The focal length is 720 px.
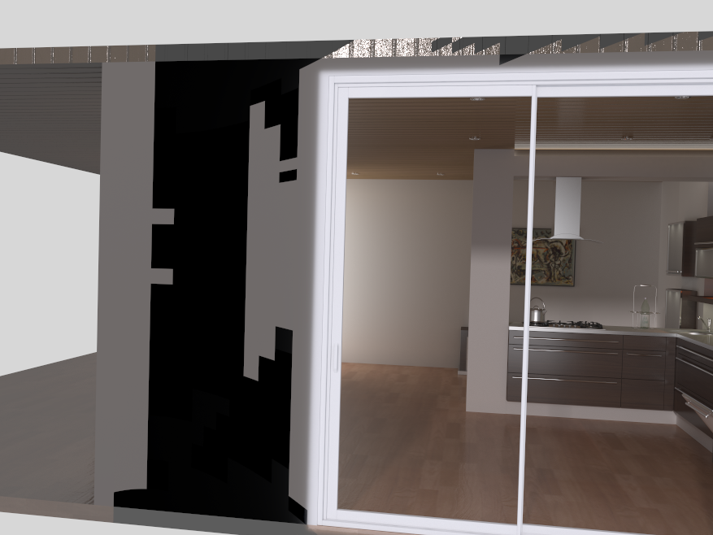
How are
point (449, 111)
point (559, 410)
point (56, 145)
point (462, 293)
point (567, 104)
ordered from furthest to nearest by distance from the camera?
point (462, 293) → point (56, 145) → point (559, 410) → point (449, 111) → point (567, 104)

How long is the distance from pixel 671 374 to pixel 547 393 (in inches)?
46.6

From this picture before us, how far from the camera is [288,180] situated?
4.18 m

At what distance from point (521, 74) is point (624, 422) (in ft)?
14.7

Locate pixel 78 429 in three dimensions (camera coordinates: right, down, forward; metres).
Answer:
(-2.41, 1.41, 6.20)

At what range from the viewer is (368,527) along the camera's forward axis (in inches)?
163

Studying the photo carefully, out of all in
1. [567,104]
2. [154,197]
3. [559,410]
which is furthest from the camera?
[559,410]

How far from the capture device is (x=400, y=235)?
34.4 ft

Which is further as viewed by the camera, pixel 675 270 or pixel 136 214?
pixel 675 270

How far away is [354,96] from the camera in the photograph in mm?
4143

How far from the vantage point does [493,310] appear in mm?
7403

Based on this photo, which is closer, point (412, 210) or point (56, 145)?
point (56, 145)

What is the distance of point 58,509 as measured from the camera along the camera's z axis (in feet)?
14.5

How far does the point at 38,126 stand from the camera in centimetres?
668

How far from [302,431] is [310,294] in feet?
2.62

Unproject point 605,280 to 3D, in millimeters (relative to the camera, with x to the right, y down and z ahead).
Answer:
(3448, 175, 10065)

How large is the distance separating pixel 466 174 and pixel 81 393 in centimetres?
549

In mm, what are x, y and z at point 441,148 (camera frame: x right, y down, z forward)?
(866, -1221, 7425)

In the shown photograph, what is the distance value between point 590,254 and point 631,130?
4.14 m

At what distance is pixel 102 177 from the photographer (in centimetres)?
435

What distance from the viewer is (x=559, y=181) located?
7.36 metres

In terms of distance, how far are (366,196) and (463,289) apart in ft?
6.42

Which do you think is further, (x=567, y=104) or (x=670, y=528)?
(x=567, y=104)
